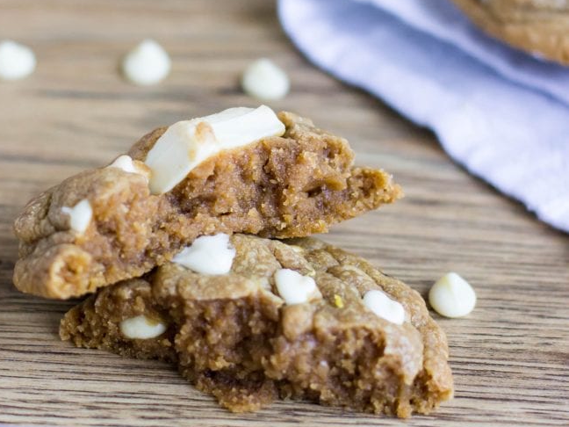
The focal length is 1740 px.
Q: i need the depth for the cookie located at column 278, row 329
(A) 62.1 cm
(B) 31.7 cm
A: (B) 31.7 cm
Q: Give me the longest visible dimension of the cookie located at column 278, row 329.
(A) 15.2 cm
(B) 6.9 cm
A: (B) 6.9 cm
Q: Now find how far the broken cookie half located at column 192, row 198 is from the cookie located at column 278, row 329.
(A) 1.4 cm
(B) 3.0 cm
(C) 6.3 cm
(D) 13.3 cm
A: (B) 3.0 cm
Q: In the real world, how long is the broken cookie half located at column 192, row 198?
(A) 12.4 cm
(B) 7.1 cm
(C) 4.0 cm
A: (B) 7.1 cm
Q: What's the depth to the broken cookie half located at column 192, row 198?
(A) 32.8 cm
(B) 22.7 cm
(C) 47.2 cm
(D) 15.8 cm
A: (A) 32.8 cm
